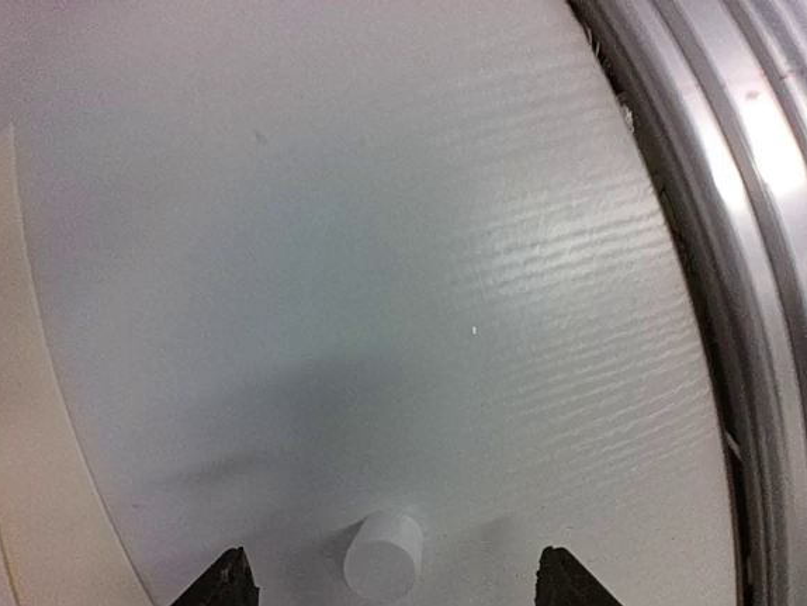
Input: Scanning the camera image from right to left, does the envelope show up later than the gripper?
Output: yes
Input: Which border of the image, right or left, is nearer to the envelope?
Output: left
